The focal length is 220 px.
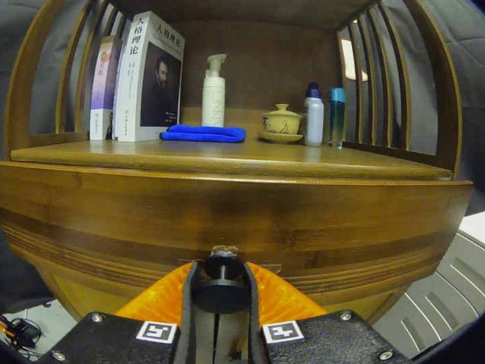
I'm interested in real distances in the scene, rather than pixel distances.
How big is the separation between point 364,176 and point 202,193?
12.7 centimetres

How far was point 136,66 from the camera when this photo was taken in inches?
10.43

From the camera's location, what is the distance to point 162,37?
30.0 centimetres

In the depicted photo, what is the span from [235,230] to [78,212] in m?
0.14

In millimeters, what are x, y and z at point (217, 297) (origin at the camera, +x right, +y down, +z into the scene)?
(-13, 81, 119)

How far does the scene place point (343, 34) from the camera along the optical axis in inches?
15.44

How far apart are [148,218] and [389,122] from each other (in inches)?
14.89

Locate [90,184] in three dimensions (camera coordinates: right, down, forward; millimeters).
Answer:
(-123, 3, 149)

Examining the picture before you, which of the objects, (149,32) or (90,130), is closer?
(149,32)

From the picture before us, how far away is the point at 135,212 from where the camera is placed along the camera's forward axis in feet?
0.51

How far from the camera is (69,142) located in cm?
26.1

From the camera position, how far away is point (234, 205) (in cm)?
15.6

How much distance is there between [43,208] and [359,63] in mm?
586

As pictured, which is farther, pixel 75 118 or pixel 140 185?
pixel 75 118

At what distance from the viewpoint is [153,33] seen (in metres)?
0.27

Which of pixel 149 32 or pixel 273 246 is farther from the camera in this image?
pixel 149 32

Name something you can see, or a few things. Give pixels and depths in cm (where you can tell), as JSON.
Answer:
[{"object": "white pump bottle", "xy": [214, 92], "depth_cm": 37.9}, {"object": "small dark round knob", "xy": [221, 288], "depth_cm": 11.9}, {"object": "folded blue cloth", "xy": [202, 133], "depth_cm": 35.6}, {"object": "wooden countertop", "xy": [228, 157]}, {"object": "saucer", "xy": [282, 138], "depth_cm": 38.5}, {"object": "countertop stand books", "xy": [147, 80], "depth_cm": 29.4}]

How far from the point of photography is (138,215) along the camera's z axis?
0.15 meters
